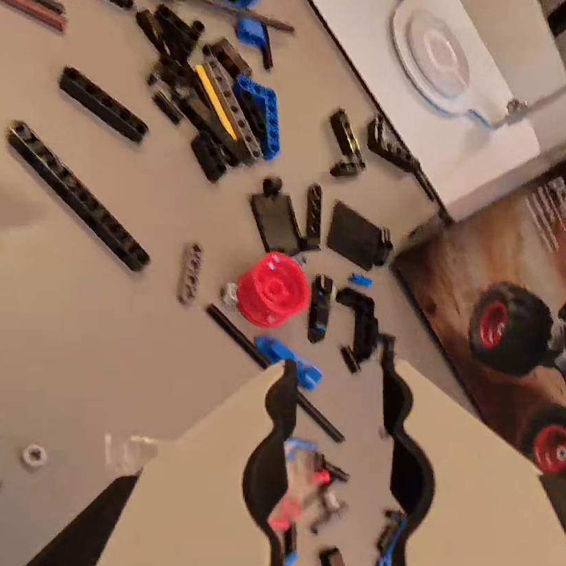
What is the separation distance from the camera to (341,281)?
323 mm

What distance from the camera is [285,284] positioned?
0.929 feet

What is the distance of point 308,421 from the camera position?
0.27 m

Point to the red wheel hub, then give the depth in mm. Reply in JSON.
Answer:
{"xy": [272, 289], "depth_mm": 278}

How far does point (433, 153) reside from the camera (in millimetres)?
409
